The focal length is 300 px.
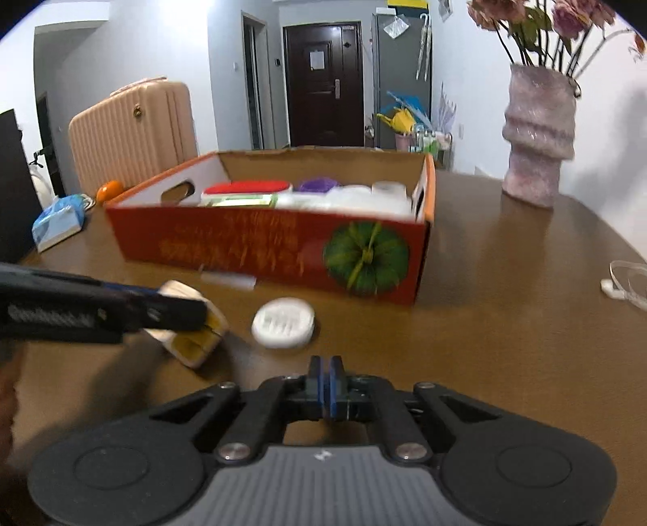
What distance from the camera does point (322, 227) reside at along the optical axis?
193 mm

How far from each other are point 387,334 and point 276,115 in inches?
176.26

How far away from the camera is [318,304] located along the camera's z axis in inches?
8.70

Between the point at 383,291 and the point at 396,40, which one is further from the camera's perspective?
the point at 396,40

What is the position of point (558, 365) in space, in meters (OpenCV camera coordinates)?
(0.162, 0.051, 0.158)

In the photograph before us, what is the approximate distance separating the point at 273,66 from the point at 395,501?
4684mm

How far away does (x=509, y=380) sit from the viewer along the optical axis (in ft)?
0.51

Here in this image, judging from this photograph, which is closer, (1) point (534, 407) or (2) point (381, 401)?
(2) point (381, 401)

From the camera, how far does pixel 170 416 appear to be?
6.8 cm

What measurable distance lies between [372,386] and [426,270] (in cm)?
18.0

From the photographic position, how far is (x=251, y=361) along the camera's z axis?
0.593 ft

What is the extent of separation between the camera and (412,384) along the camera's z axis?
0.16 metres

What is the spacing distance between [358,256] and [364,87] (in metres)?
4.65

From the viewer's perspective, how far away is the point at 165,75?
6.589ft

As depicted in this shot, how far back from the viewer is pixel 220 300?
22.9 cm

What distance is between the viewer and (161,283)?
0.828 feet

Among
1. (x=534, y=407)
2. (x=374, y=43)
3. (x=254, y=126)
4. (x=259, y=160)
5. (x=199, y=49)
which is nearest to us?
(x=534, y=407)

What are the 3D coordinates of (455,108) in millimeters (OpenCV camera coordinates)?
(832, -1169, 1522)

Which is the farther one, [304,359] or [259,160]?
[259,160]

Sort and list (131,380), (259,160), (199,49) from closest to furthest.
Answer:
(131,380), (259,160), (199,49)

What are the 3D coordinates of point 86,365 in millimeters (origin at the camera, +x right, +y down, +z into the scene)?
(-183, 56, 172)

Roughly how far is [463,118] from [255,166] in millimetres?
1571

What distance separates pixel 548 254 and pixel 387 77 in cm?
280.5
